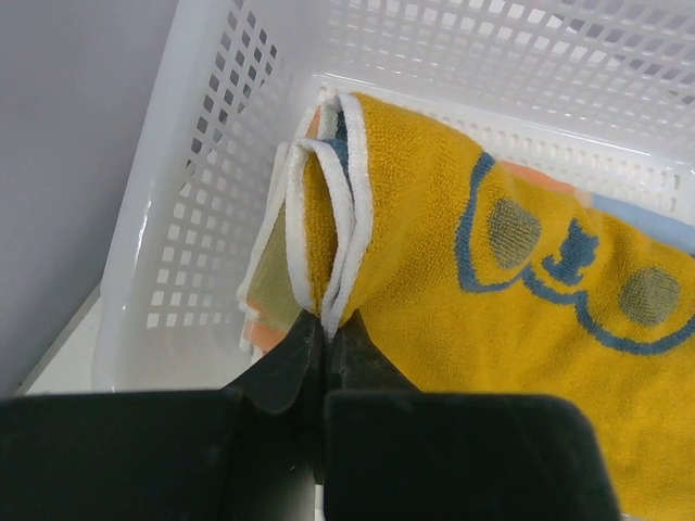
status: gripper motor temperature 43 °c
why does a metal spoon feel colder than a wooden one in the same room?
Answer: metal conducts heat away from your hand faster than wood does.
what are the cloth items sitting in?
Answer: a white plastic basket with holes
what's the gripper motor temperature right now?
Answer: 43 °c
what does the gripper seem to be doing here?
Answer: picking up or placing a folded towel
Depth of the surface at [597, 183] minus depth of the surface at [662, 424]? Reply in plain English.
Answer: 3.7 inches more distance.
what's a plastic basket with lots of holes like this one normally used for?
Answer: it's normally used for holding or carrying things like laundry while letting air through.
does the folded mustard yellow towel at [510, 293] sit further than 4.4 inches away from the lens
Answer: Yes
